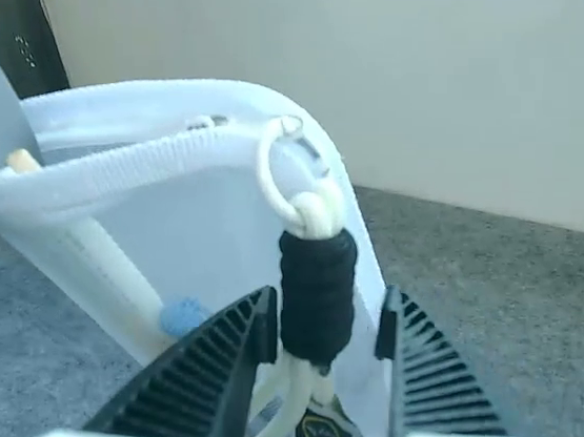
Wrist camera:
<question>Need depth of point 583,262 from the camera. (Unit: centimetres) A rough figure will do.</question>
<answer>38 centimetres.</answer>
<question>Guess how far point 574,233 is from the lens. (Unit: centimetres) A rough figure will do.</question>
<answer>41 centimetres.</answer>
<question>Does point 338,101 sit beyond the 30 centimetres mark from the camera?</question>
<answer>Yep.</answer>
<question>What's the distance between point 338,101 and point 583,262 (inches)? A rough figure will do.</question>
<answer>11 inches.</answer>
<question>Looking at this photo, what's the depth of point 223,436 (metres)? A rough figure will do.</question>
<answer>0.09 metres.</answer>
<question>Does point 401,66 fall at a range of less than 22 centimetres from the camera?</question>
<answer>Nope.</answer>
